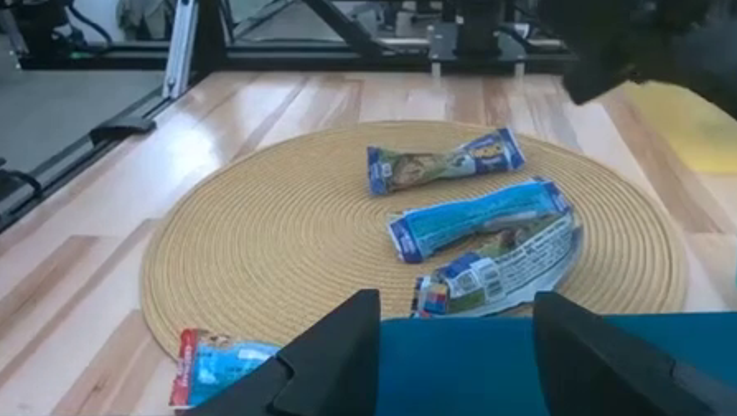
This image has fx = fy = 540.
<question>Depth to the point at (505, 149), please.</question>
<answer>0.447 m.</answer>
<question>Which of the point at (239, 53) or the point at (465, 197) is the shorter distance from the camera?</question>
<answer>The point at (465, 197).</answer>
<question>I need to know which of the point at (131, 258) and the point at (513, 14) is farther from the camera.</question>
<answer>The point at (513, 14).</answer>
